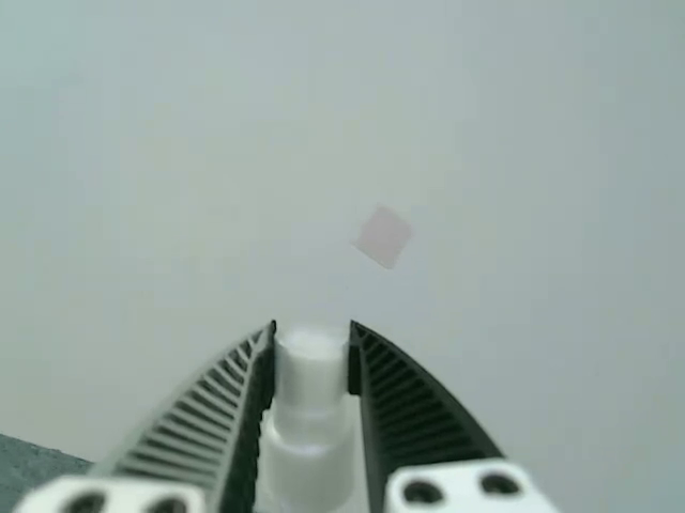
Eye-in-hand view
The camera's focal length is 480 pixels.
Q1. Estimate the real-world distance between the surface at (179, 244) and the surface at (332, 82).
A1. 21.5 cm.

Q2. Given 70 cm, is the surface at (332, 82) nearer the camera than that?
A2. Yes.

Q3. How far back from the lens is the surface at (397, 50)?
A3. 43.3 cm.

